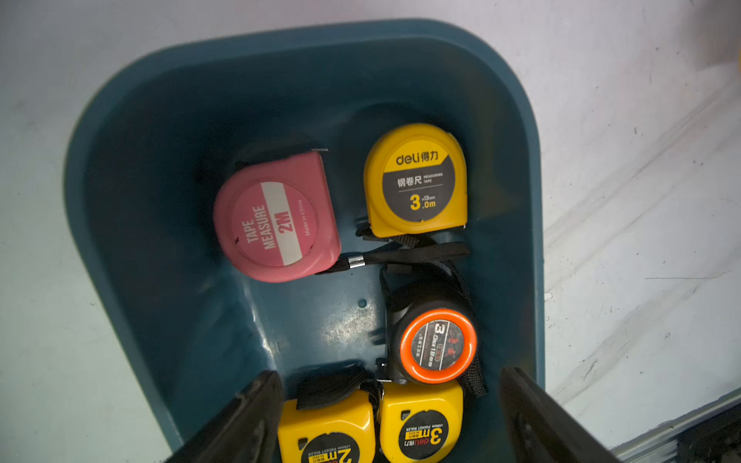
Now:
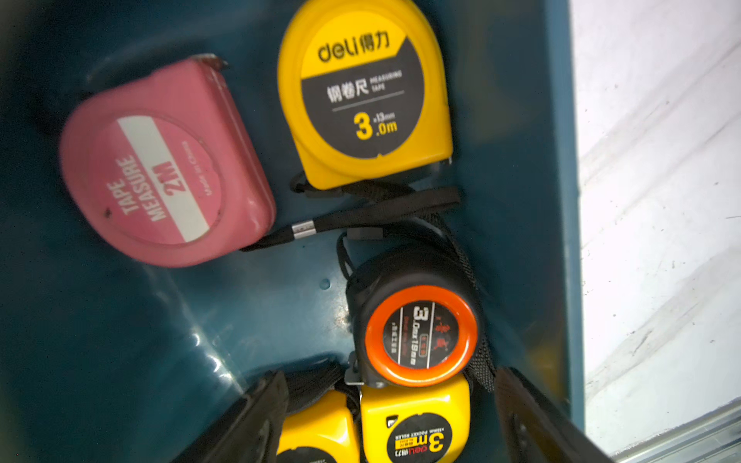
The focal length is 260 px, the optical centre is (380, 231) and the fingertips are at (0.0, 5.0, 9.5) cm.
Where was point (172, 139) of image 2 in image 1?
[292, 198]
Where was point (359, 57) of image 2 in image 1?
[419, 164]
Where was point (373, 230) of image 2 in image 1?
[405, 267]
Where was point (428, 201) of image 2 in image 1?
[448, 251]
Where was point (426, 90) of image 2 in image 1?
[455, 184]
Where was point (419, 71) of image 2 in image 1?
[453, 174]
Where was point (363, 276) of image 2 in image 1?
[399, 299]
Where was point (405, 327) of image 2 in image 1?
[427, 338]
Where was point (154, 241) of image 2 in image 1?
[262, 263]
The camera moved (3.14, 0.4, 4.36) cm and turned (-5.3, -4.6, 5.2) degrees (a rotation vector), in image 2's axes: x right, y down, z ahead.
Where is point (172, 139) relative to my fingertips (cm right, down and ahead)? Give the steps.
In image 1: (292, 198)
Lens distortion: small
Corrected for the turn = (292, 198) rotated by (5.3, 4.6, -5.2) degrees = (310, 181)
Shift in x = 310 - 172 = 138 px
Pixels from centre = 310 - 380 = -70 px
Depth = (focal length · move right - pixels from centre · move ahead) / shift = (260 · 3.14 - (-70) · 4.36) / 138 = (816.4 - (-305.2)) / 138 = 1121.6 / 138 = 8.1 cm
Right of the camera ≈ -6.5 cm
Down from the camera ≈ -2.7 cm
From the fingertips = (right, down, depth) - fingertips = (-6.5, -2.7, 8.1) - (0.0, 5.0, 9.5) = (-6.5, -7.7, -1.4) cm
Would the fingertips close on that exact spot? no
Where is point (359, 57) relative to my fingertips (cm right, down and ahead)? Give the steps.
In image 1: (419, 164)
Lens distortion: small
Corrected for the turn = (419, 164) rotated by (5.3, 4.6, -5.2) degrees = (434, 132)
Shift in x = 434 - 359 = 75 px
Pixels from centre = 434 - 380 = 54 px
Depth = (focal length · move right - pixels from centre · move ahead) / shift = (260 · 3.14 - 54 · 4.36) / 75 = (816.4 - 235.44) / 75 = 580.96 / 75 = 7.7 cm
Right of the camera ≈ -0.6 cm
Down from the camera ≈ -4.9 cm
From the fingertips = (right, down, depth) - fingertips = (-0.6, -4.9, 7.7) - (0.0, 5.0, 9.5) = (-0.6, -9.9, -1.8) cm
Would the fingertips close on that exact spot? no
